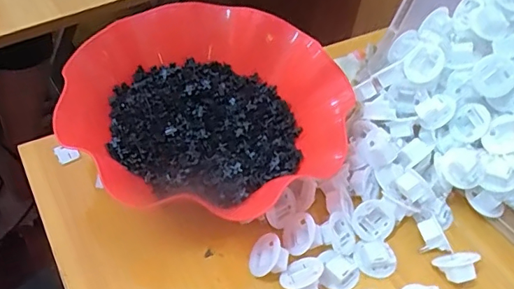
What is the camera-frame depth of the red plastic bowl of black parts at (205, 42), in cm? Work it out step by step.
Edges: (54, 107), (354, 107)
Physical size across the view ≈ 24.2 cm
Apparent size = 354 − 54 = 300 px
Focal length ≈ 480 px
Distance = focal length × physical size / apparent size = 480 × 24.2 / 300 = 38.7 cm
